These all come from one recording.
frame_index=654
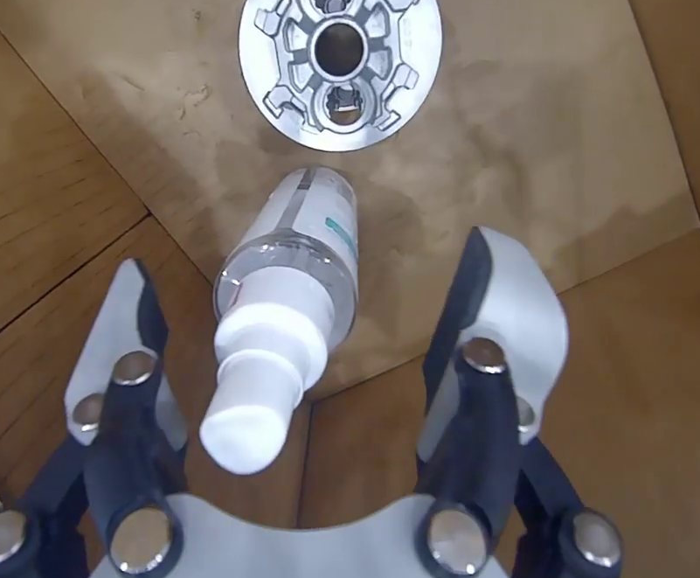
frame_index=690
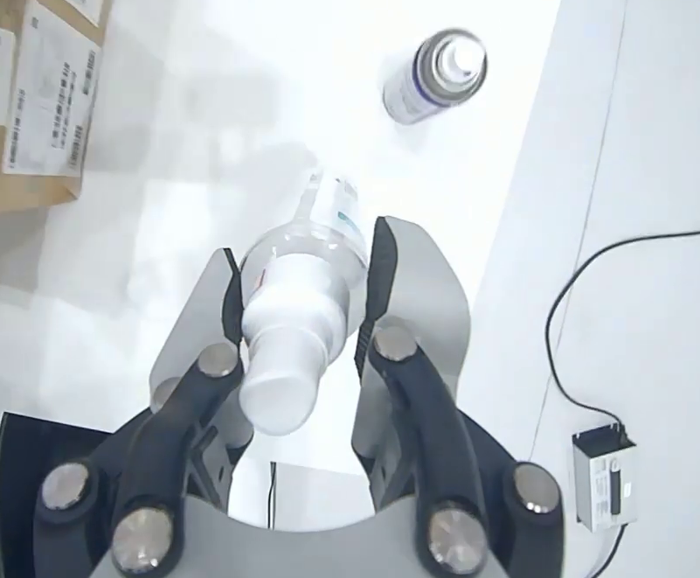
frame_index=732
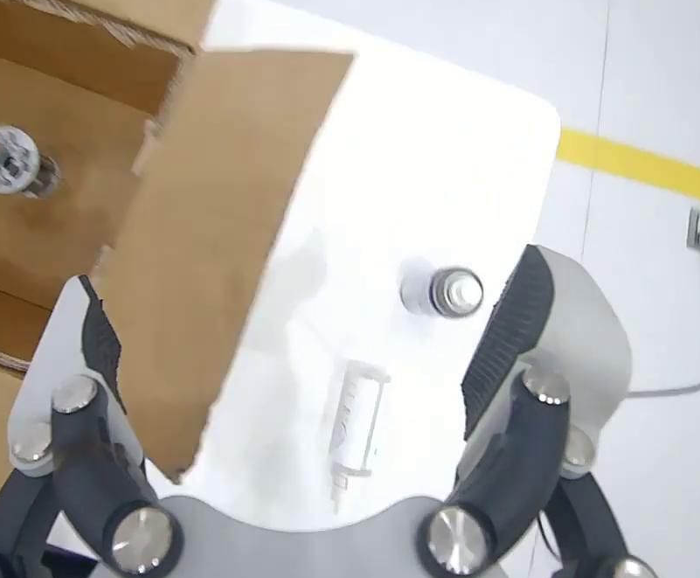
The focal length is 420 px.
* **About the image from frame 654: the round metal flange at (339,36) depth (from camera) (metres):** 0.147
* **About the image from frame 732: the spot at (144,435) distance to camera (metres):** 0.207
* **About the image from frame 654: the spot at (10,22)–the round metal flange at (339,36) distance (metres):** 0.145
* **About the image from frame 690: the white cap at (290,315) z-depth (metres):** 0.097
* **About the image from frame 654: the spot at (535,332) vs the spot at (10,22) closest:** spot at (535,332)
